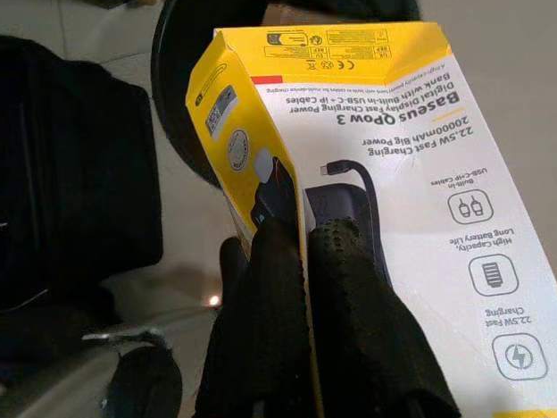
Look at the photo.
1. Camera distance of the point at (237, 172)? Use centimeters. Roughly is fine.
12cm
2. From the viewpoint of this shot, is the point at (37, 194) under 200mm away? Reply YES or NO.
NO
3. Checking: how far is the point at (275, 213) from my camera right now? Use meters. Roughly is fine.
0.10m
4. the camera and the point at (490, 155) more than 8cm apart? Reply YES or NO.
YES
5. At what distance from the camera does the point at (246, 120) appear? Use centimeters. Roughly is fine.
12cm
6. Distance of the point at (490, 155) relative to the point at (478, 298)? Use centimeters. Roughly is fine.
5cm
